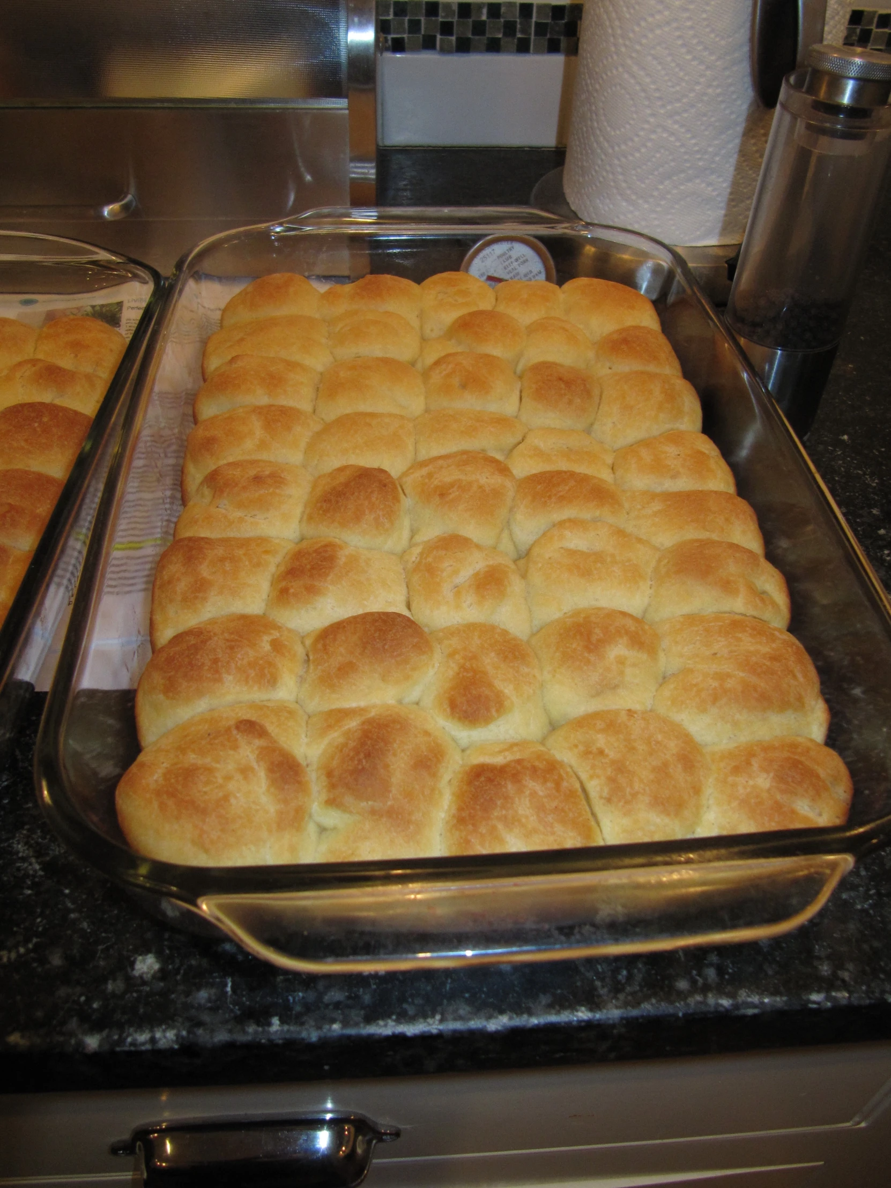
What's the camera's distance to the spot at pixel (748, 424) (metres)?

Approx. 0.537 m.

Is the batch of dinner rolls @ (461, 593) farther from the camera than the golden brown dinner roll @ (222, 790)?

Yes.

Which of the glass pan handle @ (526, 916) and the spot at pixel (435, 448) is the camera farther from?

The spot at pixel (435, 448).

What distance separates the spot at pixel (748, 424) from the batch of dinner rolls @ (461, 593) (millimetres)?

Approx. 181 mm.

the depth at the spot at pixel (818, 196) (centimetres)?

Approx. 51.6 cm.

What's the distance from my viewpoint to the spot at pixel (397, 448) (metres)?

Approx. 0.508 m.

